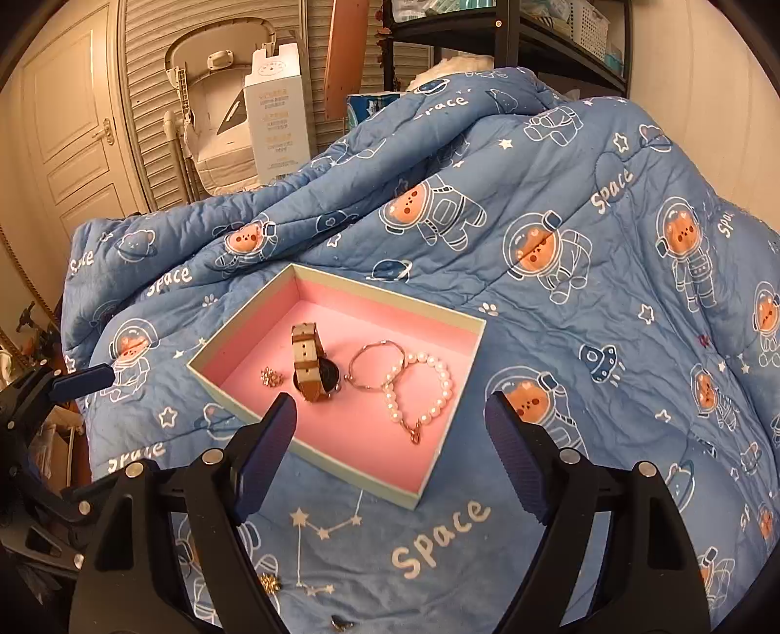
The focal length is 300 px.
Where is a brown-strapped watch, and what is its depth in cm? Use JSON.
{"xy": [315, 377], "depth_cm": 20.5}
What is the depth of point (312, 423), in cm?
22.2
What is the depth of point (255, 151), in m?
0.491
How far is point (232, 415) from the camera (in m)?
0.221
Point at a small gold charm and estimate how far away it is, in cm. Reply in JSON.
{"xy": [272, 379], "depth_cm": 24.4}
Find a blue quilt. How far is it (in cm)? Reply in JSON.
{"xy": [624, 291], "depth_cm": 26.5}
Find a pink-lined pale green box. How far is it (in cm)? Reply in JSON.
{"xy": [345, 434], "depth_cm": 21.6}
